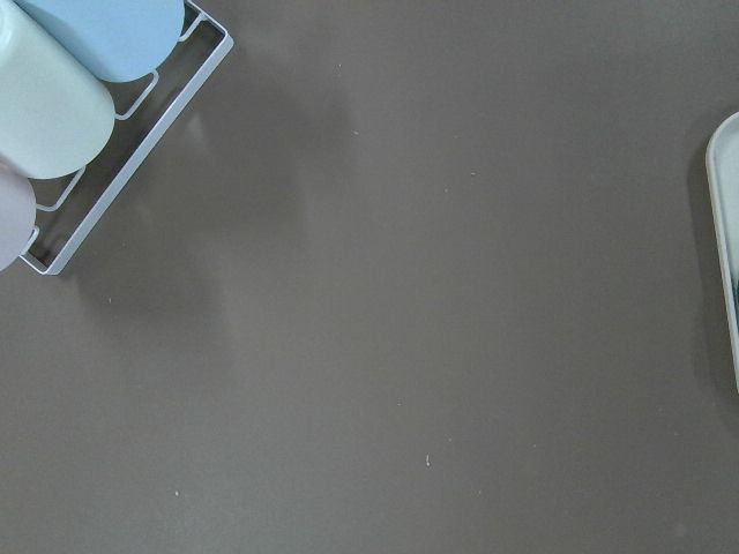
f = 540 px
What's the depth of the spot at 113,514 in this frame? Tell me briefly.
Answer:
The depth is 0.398 m.
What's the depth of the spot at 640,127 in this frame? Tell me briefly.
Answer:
The depth is 0.376 m.
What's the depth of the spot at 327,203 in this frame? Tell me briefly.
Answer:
The depth is 0.393 m.
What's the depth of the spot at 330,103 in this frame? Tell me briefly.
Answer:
The depth is 0.395 m.
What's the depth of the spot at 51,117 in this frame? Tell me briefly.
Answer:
The depth is 0.291 m.
